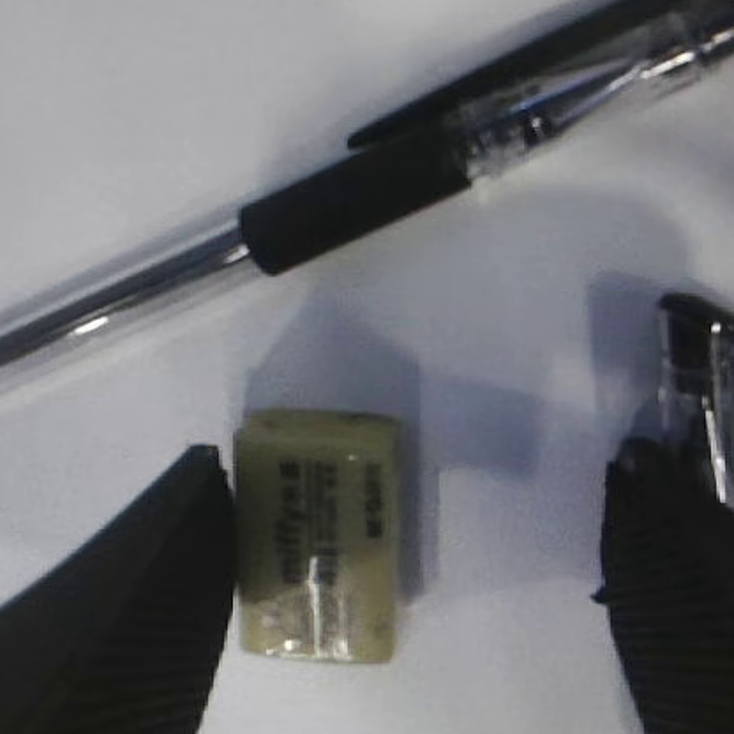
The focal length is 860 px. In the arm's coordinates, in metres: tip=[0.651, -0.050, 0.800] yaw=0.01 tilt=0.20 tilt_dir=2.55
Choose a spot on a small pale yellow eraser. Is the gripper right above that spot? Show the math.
Small pale yellow eraser: pixel (323, 537)
Going straight down, the gripper lands at: (414, 467)
Gap right in the picture ≈ -0.011 m
Gap up in the picture ≈ -0.007 m
Picture right, in the arm's axes = (cos(yaw), sin(yaw)) = (cos(0.01), sin(0.01)) = (1.000, 0.010)
Picture up, in the arm's axes = (-sin(yaw), cos(yaw)) = (-0.010, 1.000)
Move = gap right × picture right + gap up × picture up = -0.011 × (1.000, 0.010) + (-0.007) × (-0.010, 1.000) = (-0.011, -0.007) m
Goal = tip + move = (0.651, -0.050) + (-0.011, -0.007) = (0.640, -0.057) m
Length of the move = √((-0.011)² + (-0.007)²) = 0.013 m
Lined up (within 0.02 m)? 0.013 < 0.02, so yes
